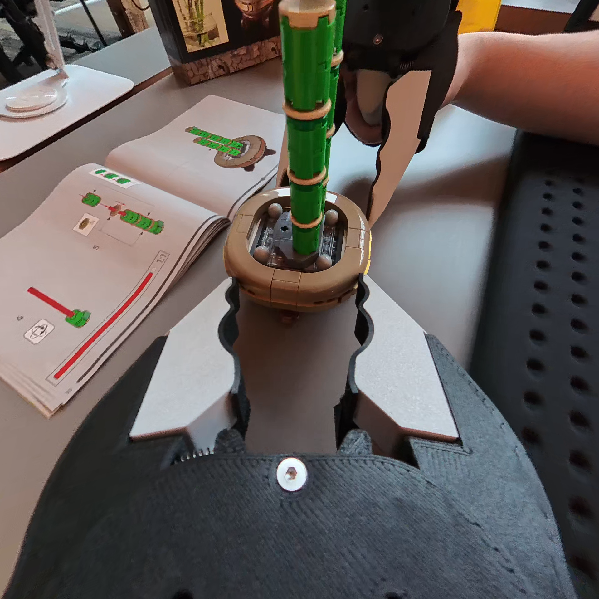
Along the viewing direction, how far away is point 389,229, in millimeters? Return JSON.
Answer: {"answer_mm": 236}
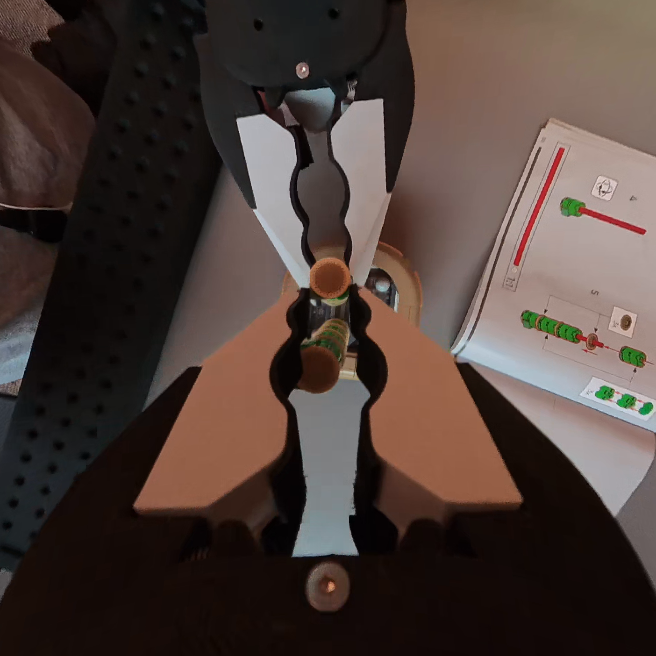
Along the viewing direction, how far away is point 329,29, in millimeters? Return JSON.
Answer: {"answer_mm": 149}
